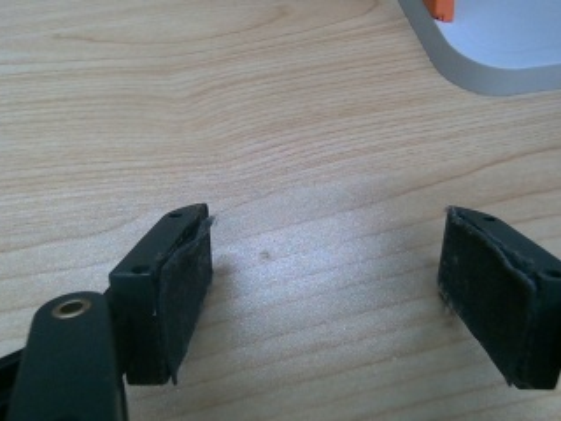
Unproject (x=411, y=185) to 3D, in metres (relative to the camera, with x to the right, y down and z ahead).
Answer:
(0.042, -0.008, 0.121)

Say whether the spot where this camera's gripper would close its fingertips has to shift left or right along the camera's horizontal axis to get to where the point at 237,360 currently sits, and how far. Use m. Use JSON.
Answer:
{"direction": "left", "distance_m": 0.024}

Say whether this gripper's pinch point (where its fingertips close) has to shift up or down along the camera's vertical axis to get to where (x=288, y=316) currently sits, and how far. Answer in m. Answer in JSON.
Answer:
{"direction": "down", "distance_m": 0.022}

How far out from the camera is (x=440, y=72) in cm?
14.5

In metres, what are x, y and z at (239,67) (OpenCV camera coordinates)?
(-0.016, -0.056, 0.149)

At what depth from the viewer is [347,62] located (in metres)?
0.150

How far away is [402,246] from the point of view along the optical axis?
0.111 m

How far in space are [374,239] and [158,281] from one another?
0.067 meters

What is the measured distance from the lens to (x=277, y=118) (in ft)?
0.444

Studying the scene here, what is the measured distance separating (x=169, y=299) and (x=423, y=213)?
8.1 cm

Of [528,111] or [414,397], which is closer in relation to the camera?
[414,397]

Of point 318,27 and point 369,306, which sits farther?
point 318,27

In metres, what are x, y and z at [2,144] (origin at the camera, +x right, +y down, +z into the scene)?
(-0.095, -0.023, 0.131)

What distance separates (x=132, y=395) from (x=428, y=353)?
0.072 metres

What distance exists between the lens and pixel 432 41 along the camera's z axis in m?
0.147

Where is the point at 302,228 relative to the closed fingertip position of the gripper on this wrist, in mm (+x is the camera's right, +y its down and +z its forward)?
(-6, -1, 1)

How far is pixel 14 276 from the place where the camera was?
0.108 metres

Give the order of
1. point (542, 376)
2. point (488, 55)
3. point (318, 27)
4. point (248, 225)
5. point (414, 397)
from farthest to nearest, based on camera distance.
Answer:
point (318, 27) → point (488, 55) → point (248, 225) → point (414, 397) → point (542, 376)

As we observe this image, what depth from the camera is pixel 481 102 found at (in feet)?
0.454

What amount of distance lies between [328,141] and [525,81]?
7.7 cm

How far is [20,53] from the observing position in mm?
154

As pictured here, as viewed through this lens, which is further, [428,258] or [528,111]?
[528,111]

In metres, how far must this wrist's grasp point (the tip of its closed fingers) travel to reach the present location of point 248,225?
0.023

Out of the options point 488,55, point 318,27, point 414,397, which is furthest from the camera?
point 318,27

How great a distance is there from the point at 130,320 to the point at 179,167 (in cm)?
6.8

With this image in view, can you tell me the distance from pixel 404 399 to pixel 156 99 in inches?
4.93

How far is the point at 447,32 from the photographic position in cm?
14.1
